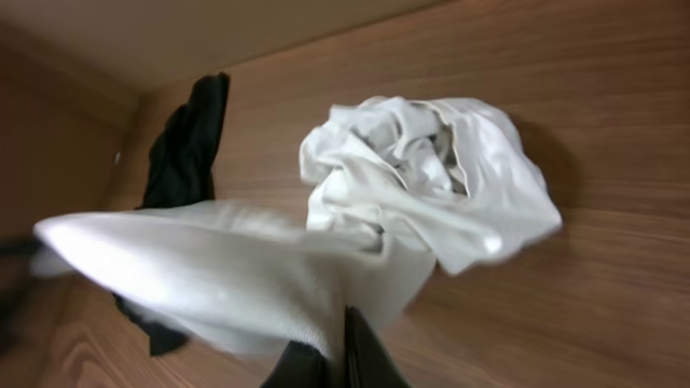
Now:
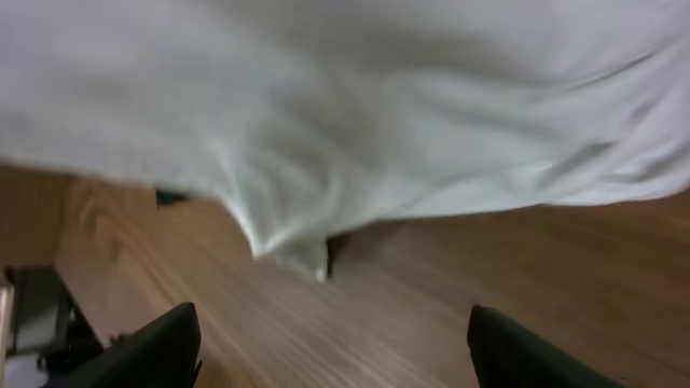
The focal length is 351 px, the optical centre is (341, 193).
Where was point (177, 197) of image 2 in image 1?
[169, 349]
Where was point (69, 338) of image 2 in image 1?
out of view
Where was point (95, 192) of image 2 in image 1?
[86, 337]
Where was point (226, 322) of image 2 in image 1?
out of view
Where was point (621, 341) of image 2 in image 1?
out of view
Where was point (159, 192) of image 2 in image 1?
[153, 344]
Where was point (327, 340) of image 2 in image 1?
out of view
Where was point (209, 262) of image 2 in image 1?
out of view
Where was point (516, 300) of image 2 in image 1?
out of view
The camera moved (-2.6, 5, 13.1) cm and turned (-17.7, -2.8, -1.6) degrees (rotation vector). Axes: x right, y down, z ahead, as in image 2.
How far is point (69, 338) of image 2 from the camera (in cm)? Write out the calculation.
Match in image 1: out of view, so can't triangulate
Depth ≈ 194.4 cm
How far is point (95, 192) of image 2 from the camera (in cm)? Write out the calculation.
Match in image 1: (86, 337)
Lens distortion: small
Corrected for the turn = (86, 337) rotated by (17.7, 2.8, 1.6) degrees = (125, 213)
Shift in x = 125 - 95 = 30 px
Pixels from centre = 125 - 341 = -216 px
Depth = (focal length × move right - pixels from centre × move ahead) / shift = (351 × (-2.6) - (-216) × 13.1) / 30 = (-912.6 - (-2829.6)) / 30 = 1917 / 30 = 63.9 cm
